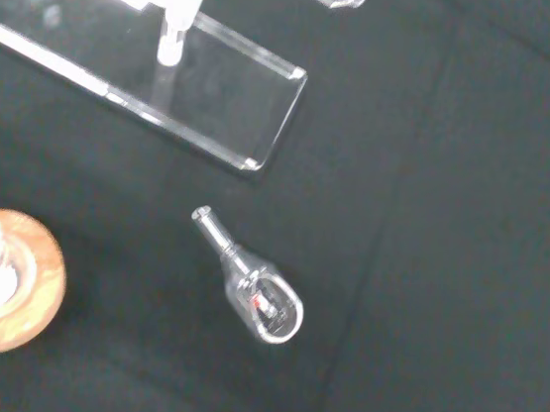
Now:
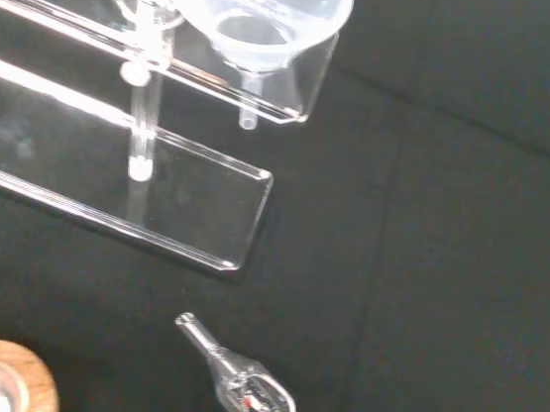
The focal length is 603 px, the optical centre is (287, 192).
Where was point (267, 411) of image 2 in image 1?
[273, 312]
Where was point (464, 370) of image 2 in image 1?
[477, 298]
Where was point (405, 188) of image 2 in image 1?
[446, 105]
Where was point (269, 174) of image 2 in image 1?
[303, 73]
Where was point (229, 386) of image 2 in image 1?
[239, 286]
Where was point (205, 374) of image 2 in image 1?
[216, 270]
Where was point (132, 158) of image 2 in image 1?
[162, 41]
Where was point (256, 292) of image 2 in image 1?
[275, 195]
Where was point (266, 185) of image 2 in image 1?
[298, 85]
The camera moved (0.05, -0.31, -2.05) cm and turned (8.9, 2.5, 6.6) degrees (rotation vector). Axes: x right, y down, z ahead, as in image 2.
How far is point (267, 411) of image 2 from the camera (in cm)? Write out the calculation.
Match in image 1: (273, 312)
Lens distortion: small
With the camera's turn undone = (273, 312) rotated by (-8.9, -2.5, -6.6) degrees = (266, 416)
Disparity in y = 416 − 411 = 5 px, too small to triangulate
Estimated depth ≈ 41.4 cm
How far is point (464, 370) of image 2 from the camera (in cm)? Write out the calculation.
Match in image 1: (477, 298)
Lens distortion: small
With the camera's turn undone = (477, 298) rotated by (-8.9, -2.5, -6.6) degrees = (472, 374)
Disparity in x = 472 − 464 = 8 px, too small to triangulate
Estimated depth ≈ 48.1 cm
